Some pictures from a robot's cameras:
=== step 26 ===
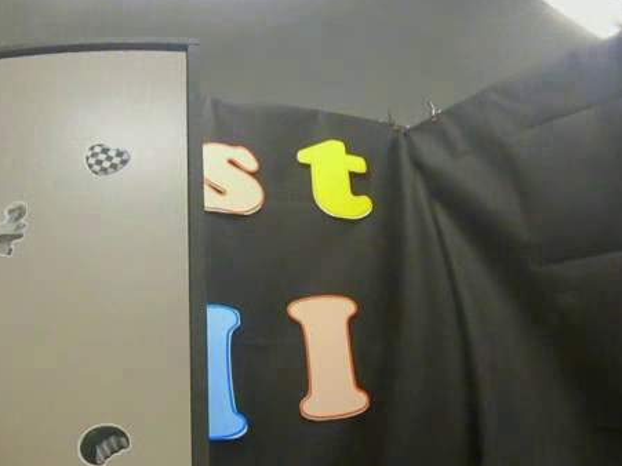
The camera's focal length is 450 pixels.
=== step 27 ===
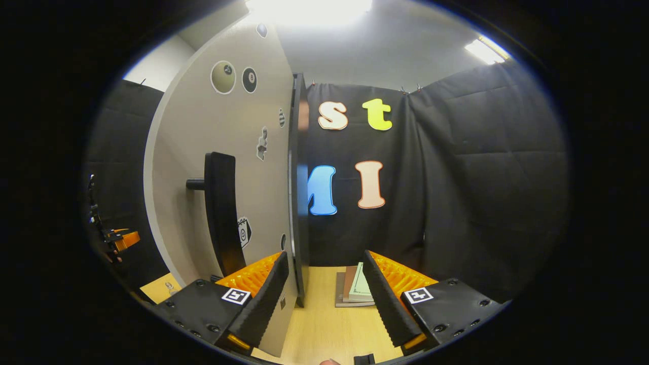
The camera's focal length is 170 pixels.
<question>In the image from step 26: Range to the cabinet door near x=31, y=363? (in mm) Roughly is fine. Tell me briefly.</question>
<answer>Roughly 305 millimetres from the viewpoint.</answer>
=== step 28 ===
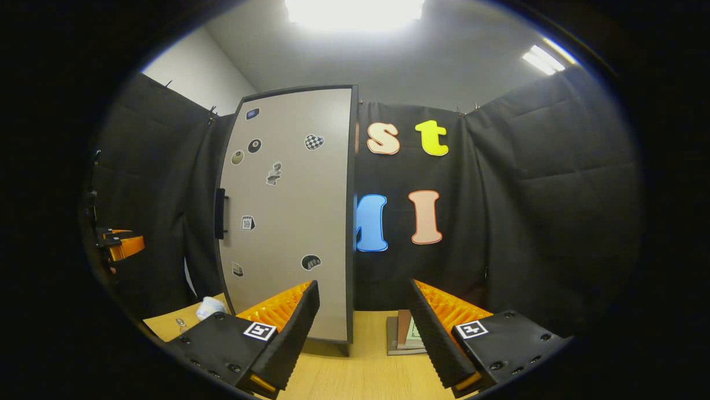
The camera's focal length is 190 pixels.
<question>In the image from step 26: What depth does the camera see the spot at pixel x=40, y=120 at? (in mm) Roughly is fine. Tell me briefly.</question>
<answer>It's 410 millimetres away.</answer>
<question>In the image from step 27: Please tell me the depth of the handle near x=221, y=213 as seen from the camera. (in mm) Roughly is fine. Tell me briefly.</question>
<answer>Maybe 112 millimetres.</answer>
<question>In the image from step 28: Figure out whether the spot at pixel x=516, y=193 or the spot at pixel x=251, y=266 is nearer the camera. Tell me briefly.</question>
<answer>The spot at pixel x=251, y=266 is nearer.</answer>
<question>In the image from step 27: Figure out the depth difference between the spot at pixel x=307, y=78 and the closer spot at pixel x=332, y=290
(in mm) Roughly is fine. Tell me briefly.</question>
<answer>368 millimetres farther.</answer>
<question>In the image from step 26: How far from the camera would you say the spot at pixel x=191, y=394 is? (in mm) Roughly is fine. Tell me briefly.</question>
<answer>342 millimetres or so.</answer>
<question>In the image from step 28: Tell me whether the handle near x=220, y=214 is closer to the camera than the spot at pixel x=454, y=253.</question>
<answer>Yes</answer>
